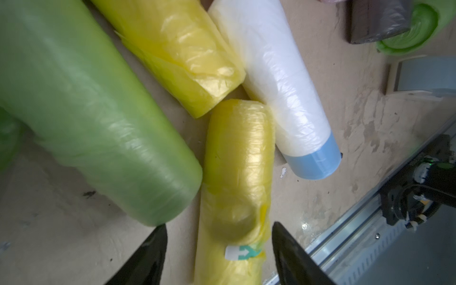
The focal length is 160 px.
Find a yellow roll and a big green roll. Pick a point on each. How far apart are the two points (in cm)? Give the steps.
Yellow roll: at (168, 31), depth ~ 7.4 cm
Big green roll: at (72, 89), depth ~ 6.0 cm
Difference across the image ~ 4.3 cm
Depth difference = 7.4 - 6.0 = 1.4 cm
Straight-line distance = sqrt(difference across the image**2 + depth difference**2) = sqrt(4.3**2 + 1.4**2) = 4.5 cm
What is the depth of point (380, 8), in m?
0.14
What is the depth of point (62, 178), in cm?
10.1
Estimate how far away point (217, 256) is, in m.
0.10
